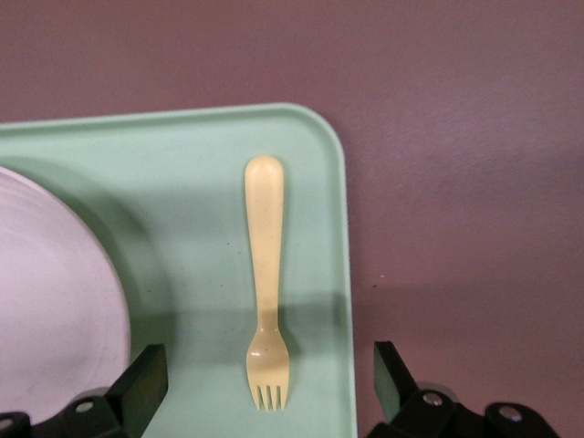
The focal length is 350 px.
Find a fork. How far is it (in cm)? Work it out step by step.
Position in the image: (265, 284)
Edges: (266, 155), (268, 410)
Apparent span = sqrt((268 - 266)**2 + (410 - 155)**2) = 255 px
True span ~ 15.6 cm
Distance from the camera = focal length * true span / apparent span = 350 * 15.6 / 255 = 21.4 cm
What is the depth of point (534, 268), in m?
0.210
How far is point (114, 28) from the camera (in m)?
0.200
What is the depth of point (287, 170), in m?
0.204
